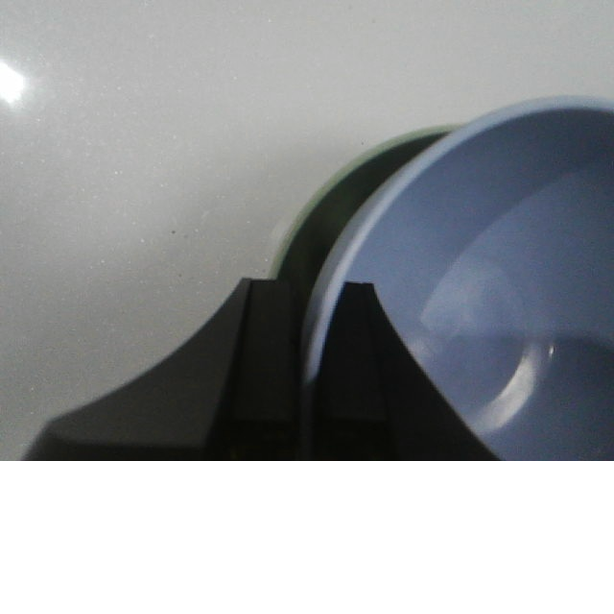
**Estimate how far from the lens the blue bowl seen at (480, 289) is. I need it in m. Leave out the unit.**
0.16

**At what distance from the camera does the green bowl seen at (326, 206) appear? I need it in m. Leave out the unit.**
0.17

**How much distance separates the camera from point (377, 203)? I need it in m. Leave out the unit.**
0.12

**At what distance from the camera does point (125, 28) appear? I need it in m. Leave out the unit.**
0.20

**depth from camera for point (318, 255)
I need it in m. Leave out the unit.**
0.15

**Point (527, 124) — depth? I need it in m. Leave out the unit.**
0.12

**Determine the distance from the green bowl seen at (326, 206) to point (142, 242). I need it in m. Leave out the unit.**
0.08

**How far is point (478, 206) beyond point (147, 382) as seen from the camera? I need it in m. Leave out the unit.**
0.07

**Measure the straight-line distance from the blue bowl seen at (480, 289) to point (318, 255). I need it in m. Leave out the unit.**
0.05

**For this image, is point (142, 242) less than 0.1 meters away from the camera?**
no

